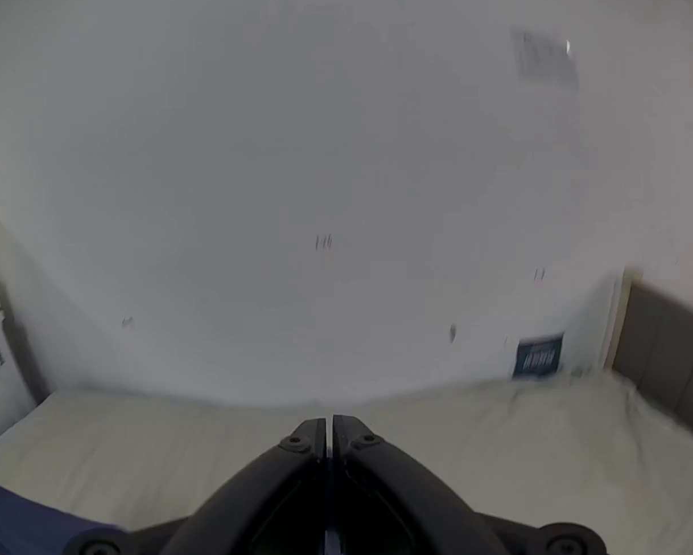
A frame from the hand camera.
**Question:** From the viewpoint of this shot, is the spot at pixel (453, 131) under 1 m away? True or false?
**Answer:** True.

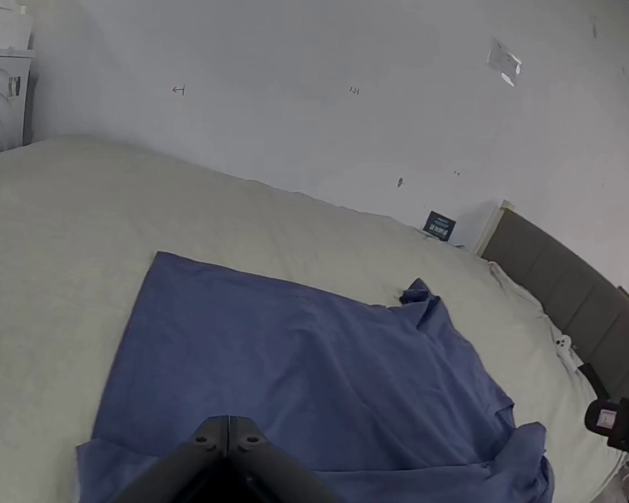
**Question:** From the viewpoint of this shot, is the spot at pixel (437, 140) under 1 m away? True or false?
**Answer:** False.

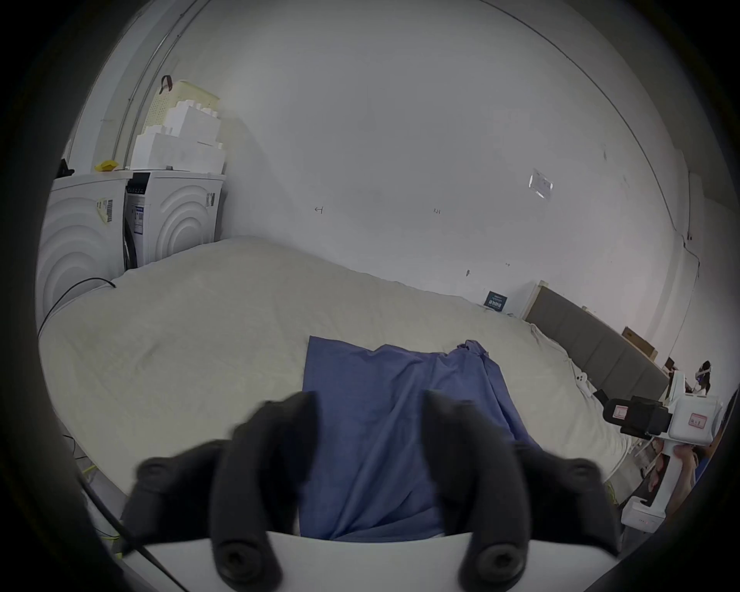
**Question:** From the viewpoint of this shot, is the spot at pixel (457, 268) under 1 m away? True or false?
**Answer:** False.

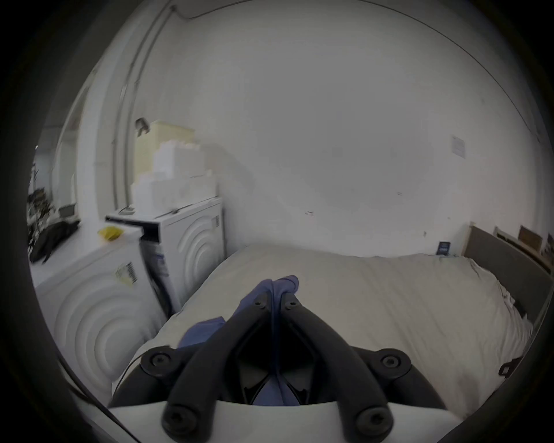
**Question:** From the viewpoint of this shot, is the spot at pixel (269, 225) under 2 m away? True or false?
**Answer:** True.

